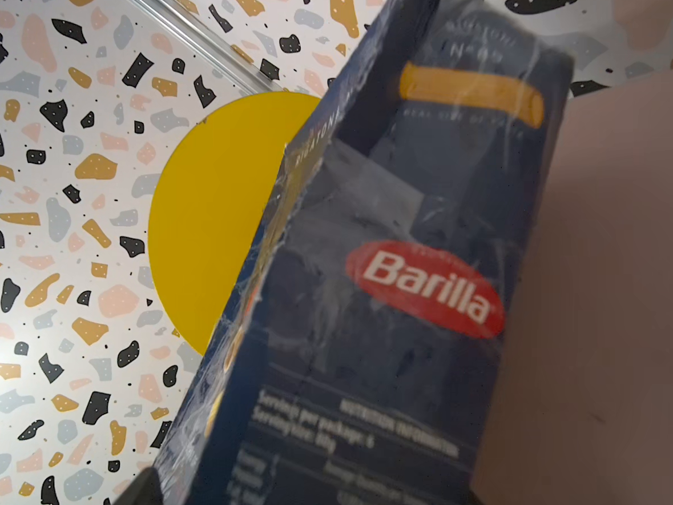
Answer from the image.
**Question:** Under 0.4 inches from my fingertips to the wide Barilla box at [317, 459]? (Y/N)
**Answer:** N

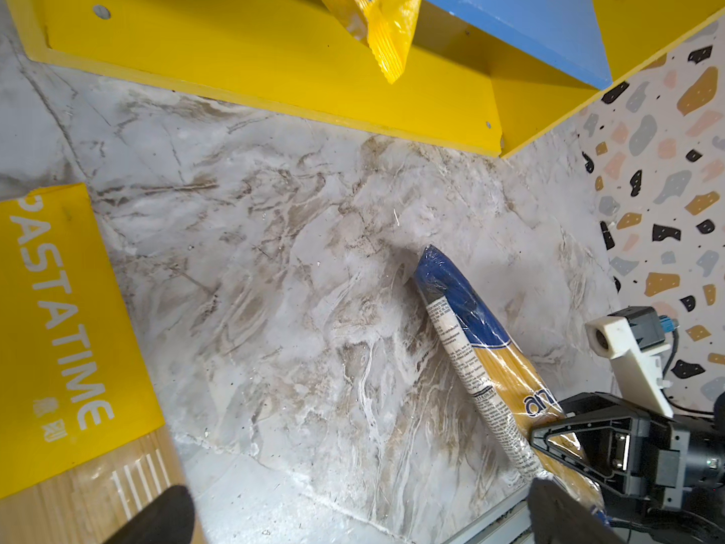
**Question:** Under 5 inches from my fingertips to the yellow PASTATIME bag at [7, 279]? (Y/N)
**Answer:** N

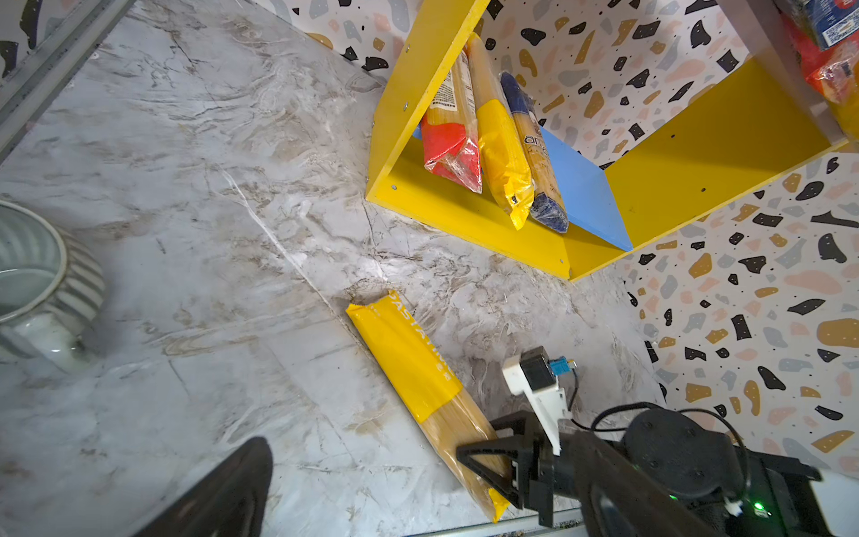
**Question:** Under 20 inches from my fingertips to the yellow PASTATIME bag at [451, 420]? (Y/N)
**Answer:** Y

